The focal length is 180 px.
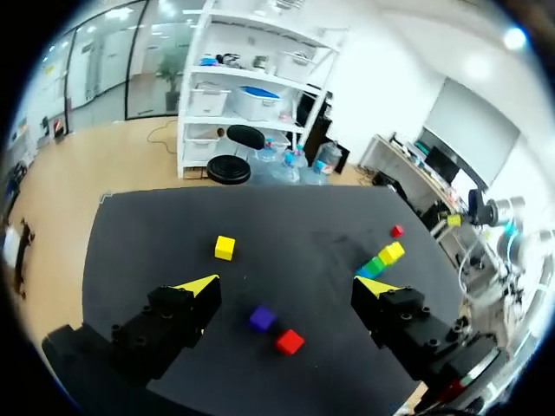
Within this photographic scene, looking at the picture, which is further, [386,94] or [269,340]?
[386,94]

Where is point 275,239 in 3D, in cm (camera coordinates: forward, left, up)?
(38.6, 2.2, -5.9)

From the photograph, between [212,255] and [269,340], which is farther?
[212,255]

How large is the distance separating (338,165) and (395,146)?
1.092 m

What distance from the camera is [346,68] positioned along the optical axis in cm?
160.1

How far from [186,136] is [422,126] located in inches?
144.34

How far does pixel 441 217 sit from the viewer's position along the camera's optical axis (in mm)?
1752

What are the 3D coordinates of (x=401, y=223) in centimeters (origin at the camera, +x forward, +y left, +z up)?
(63.4, -46.7, -4.6)

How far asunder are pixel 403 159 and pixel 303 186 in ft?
7.831

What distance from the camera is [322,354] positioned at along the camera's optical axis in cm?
23.6

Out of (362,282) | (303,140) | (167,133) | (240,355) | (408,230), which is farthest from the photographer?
(167,133)

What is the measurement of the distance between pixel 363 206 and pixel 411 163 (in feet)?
7.188

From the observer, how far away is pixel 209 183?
1501 mm

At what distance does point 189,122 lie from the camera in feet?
3.657

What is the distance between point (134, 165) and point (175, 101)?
5.664ft

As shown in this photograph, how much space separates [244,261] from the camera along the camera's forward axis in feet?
1.066

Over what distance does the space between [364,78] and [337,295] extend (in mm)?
2502

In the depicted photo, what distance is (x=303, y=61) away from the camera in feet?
3.425

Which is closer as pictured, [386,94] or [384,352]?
[384,352]

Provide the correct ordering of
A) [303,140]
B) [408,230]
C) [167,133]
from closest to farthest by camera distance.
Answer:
[408,230], [303,140], [167,133]

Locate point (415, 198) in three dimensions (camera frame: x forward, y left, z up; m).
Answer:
(2.675, -2.338, 0.250)

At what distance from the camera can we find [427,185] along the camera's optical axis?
96.40 inches

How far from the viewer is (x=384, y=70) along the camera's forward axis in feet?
5.354
